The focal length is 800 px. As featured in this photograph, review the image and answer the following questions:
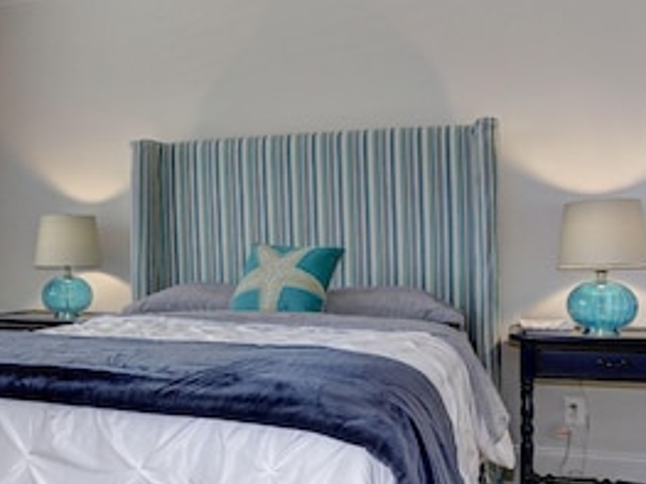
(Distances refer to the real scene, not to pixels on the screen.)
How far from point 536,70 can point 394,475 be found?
2.69 metres

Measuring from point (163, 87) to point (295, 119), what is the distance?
2.62 feet

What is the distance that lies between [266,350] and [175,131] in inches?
94.3

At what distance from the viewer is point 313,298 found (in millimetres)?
3445

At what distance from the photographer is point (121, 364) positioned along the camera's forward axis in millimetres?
1957

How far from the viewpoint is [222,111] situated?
13.9ft

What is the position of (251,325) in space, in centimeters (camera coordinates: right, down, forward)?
(-27, 31, 292)

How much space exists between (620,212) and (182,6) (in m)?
2.44

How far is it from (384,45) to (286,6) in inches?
22.3

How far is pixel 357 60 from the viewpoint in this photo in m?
4.05

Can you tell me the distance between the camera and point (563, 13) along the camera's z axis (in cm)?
382

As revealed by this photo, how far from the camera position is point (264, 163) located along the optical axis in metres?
4.01

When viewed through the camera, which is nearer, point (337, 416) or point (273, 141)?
point (337, 416)

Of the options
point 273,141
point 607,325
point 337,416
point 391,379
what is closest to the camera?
point 337,416

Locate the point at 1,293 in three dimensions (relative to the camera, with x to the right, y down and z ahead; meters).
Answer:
(-1.95, 0.31, 4.60)

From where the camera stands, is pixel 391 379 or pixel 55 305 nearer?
pixel 391 379

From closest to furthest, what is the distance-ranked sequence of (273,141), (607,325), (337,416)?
1. (337,416)
2. (607,325)
3. (273,141)

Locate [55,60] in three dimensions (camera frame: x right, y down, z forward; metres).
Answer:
(-1.57, -1.07, 4.53)

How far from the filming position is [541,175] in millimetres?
3814

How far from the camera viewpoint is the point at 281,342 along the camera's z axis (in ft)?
7.95

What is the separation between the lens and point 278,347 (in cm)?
224

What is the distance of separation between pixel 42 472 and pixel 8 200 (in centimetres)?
317
